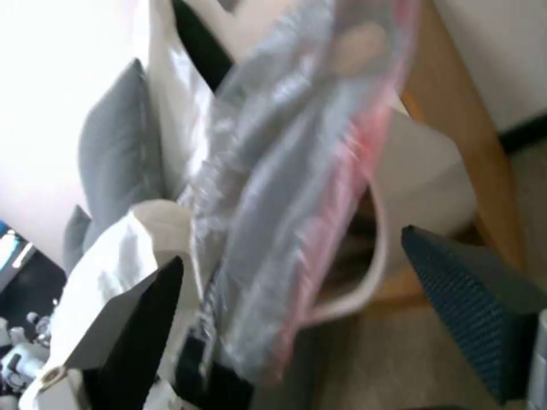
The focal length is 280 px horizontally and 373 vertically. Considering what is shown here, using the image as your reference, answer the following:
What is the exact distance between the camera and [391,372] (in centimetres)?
61.4

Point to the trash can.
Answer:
[365,285]

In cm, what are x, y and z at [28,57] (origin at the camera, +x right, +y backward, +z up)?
(-104.0, -114.6, 48.1)

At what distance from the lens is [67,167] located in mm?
1584

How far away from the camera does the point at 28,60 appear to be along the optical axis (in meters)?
1.156

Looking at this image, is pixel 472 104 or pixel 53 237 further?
pixel 53 237

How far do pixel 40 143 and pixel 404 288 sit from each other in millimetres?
1888

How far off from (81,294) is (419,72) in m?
0.611

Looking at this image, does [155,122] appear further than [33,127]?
No

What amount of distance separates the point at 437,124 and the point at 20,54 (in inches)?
61.89

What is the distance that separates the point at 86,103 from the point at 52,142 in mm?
490

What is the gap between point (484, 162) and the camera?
1.749ft

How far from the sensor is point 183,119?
75.3 cm

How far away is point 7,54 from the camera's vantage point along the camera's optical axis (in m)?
1.179

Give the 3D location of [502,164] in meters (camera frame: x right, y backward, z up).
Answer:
(0.522, -0.621, 0.077)

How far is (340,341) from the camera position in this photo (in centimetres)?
76.4

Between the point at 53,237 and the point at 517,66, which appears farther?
the point at 53,237

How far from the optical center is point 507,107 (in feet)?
2.044
